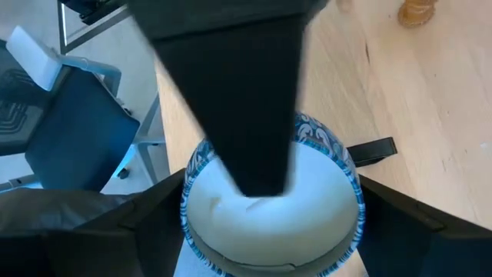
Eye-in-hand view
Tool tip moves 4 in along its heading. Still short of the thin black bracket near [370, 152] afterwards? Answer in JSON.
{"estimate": false}

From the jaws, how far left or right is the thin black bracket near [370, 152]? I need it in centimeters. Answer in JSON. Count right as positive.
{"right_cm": 6.8}

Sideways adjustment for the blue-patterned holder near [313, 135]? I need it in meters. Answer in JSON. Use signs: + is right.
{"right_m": 0.010}

